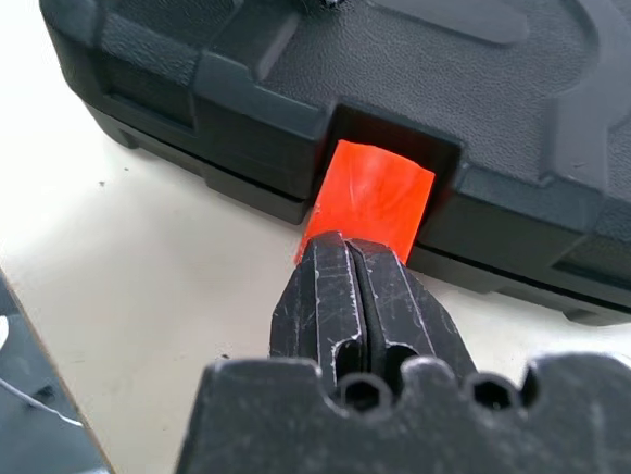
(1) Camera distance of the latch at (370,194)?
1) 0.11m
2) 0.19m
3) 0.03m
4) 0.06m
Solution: 1) 0.11m
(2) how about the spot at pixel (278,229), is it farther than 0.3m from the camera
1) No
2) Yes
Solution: 1) No
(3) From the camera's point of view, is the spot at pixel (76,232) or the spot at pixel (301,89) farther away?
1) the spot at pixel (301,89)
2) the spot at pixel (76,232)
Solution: 2) the spot at pixel (76,232)
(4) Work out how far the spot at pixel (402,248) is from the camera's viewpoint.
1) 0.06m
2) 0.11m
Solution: 2) 0.11m
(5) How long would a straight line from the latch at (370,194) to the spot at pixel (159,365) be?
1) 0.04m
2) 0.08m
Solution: 2) 0.08m
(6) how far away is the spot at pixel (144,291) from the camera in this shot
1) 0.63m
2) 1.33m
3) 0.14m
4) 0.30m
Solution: 3) 0.14m
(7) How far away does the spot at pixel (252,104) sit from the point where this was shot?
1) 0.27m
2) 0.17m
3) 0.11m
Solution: 3) 0.11m
